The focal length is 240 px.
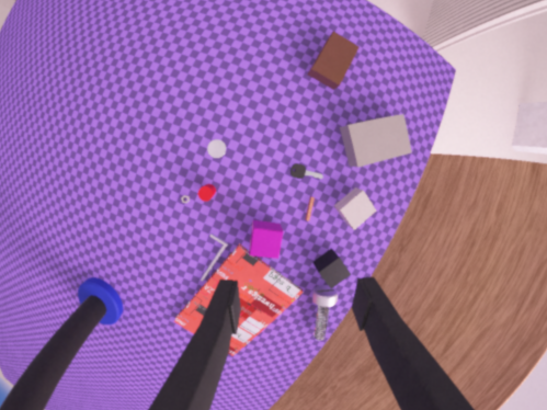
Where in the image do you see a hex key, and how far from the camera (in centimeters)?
(216, 257), 32.9 centimeters

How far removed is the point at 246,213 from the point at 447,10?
5.105ft

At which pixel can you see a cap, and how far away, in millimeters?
[206, 192], 286 millimeters

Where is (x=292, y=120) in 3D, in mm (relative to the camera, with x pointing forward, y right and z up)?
(306, 25, 112)

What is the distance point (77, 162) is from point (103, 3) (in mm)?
274

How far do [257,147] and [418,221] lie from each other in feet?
2.324

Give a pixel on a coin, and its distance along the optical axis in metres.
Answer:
(216,148), 0.303 metres

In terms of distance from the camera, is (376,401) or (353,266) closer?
(353,266)

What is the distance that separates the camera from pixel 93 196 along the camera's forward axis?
298mm

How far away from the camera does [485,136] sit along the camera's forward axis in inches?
46.27

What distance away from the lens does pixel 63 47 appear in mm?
238

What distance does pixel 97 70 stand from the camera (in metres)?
0.259

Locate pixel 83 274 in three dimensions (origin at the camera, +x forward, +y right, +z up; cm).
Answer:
(32.1, -33.0, -12.1)

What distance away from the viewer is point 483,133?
1.170 metres

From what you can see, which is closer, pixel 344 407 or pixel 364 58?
pixel 364 58

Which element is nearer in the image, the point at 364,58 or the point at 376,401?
the point at 364,58

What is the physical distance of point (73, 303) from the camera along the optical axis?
0.330 meters

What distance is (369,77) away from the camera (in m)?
0.302

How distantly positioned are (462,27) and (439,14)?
36.4 centimetres

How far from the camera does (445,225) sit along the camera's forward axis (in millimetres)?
624

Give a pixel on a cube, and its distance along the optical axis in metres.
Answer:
[265,239], 0.297 metres

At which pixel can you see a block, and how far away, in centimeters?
(355, 207), 31.1 centimeters
